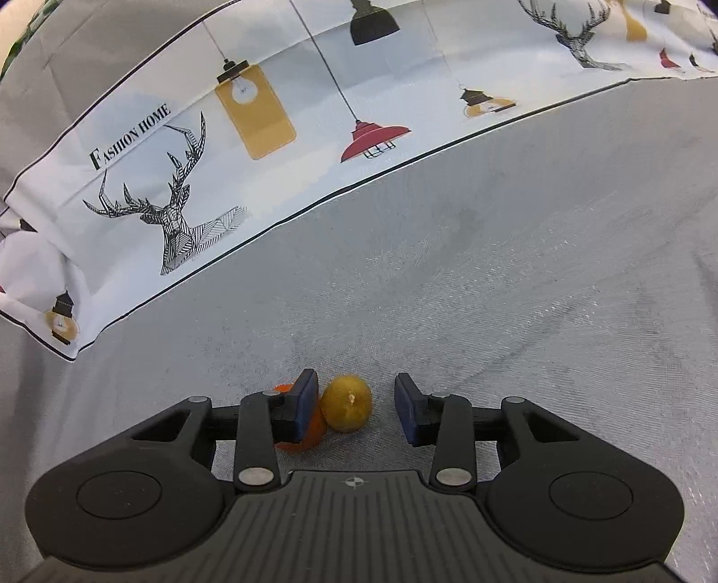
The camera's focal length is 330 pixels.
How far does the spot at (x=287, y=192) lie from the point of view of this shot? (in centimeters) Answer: 33.0 cm.
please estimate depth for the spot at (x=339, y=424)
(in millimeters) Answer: 155 mm.
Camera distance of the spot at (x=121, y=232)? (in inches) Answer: 14.1 in.
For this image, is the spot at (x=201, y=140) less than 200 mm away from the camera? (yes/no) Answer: No.
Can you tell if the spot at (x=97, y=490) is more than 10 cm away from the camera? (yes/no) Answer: No.
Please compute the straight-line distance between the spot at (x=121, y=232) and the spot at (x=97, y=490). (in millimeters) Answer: 428 mm.
